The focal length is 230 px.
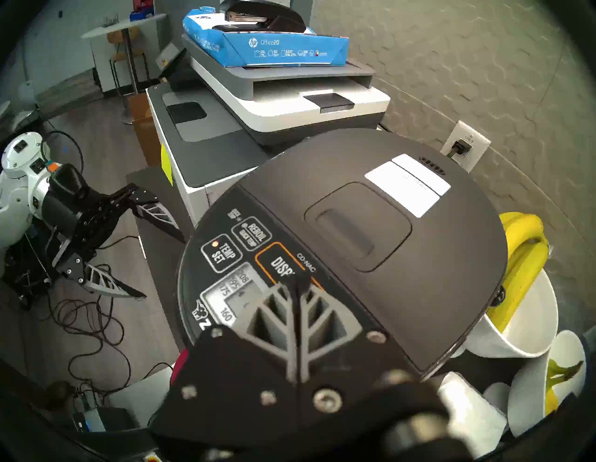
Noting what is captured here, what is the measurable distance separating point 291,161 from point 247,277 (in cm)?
10.6

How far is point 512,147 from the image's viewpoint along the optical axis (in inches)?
12.99

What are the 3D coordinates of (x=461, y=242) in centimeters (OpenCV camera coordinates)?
(12.0, 1.2, 15.1)

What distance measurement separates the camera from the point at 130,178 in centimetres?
58.4

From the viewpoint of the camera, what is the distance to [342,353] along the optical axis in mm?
62

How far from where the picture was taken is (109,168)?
183.5 cm

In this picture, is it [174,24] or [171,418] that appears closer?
[171,418]

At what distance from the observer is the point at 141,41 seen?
229.7 centimetres

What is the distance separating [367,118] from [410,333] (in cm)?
37.8

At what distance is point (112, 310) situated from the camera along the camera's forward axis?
1139 mm

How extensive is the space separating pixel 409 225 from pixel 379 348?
0.109 m

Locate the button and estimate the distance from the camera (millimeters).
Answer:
(282, 266), 126 millimeters

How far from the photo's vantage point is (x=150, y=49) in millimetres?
2442

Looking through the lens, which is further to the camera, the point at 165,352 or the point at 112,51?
the point at 112,51

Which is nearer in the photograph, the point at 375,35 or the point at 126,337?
the point at 375,35

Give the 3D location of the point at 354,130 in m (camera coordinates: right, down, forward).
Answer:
(0.063, -0.099, 0.230)

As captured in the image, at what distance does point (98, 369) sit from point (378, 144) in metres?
1.543

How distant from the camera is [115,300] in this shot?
1180 millimetres
